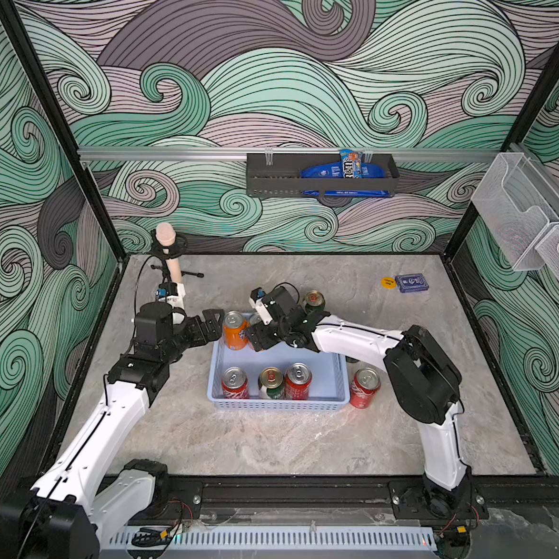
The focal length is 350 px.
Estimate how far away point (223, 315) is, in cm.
78.8
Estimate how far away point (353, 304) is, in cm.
110.1
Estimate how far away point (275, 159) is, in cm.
96.0
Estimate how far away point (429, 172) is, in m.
1.032
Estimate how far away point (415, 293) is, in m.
1.134
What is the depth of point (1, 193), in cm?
73.1
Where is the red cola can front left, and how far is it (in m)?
(234, 380), 0.809 m
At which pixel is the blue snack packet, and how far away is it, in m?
(352, 164), 0.919 m
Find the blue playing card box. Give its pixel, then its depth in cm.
(415, 282), 113.3 cm
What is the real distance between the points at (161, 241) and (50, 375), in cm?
44.6
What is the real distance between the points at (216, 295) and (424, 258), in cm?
74.7
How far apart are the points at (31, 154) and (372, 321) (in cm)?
100.3
